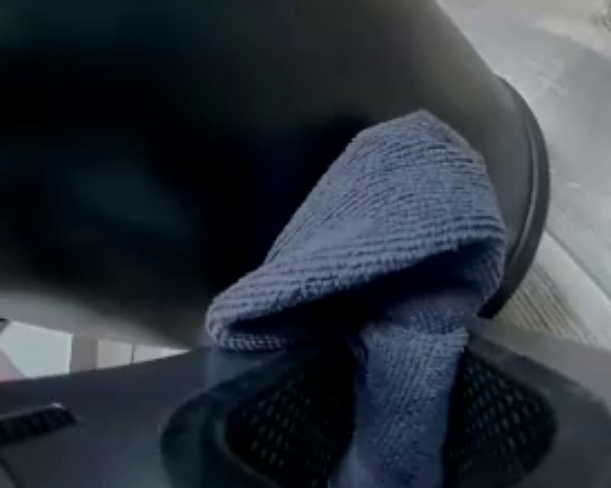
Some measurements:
Query: What depth does the camera see the folded blue-grey cloth @ (382, 228) at?
[A] 14.5 centimeters
[B] 7.1 centimeters
Result: B
Query: Which one's nearer, pixel (589, 197) or pixel (199, 379)?
[A] pixel (199, 379)
[B] pixel (589, 197)
Result: A
Query: Tell me the distance between pixel (589, 197) and the folded blue-grey cloth @ (382, 228).
[A] 3.7 centimeters
[B] 7.3 centimeters
[C] 14.3 centimeters
[D] 28.1 centimeters
Result: C
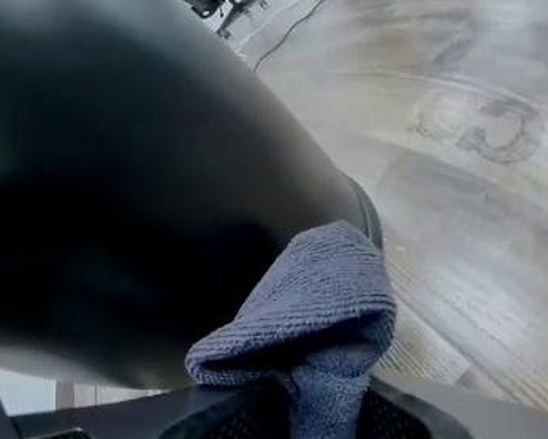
Query: What depth does the camera see the cloth @ (312, 314) at?
[A] 1.6 centimeters
[B] 3.2 centimeters
[C] 13.1 centimeters
[D] 6.5 centimeters
Result: D
Query: Which one's nearer, pixel (228, 381) or pixel (430, 95)?
[A] pixel (430, 95)
[B] pixel (228, 381)
Result: B
Query: Tell me the distance between pixel (228, 344) and the cloth @ (312, 314).
[A] 2.9 centimeters
[B] 22.7 centimeters
[C] 11.4 centimeters
[D] 5.7 centimeters
Result: A
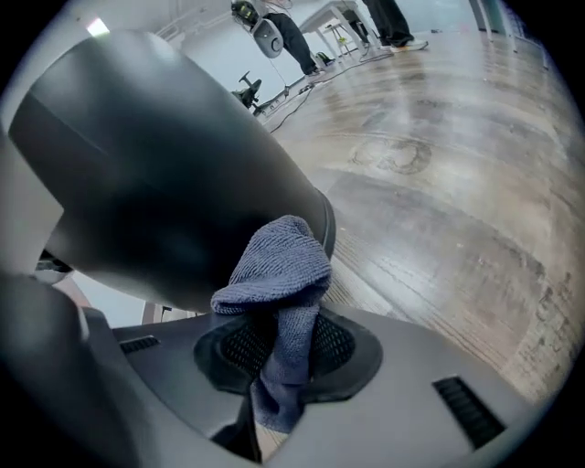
Query: What depth does the camera see pixel (216, 315) at?
[A] 6.8 centimeters
[B] 11.4 centimeters
Result: A
Query: Which one's nearer, the blue-grey cloth @ (280, 273) or pixel (347, 178)?
[A] the blue-grey cloth @ (280, 273)
[B] pixel (347, 178)
Result: A
Query: Tell me the distance between the blue-grey cloth @ (280, 273) and pixel (269, 123).
[A] 166.5 centimeters
[B] 255.6 centimeters
[C] 70.7 centimeters
[D] 108.5 centimeters
Result: D
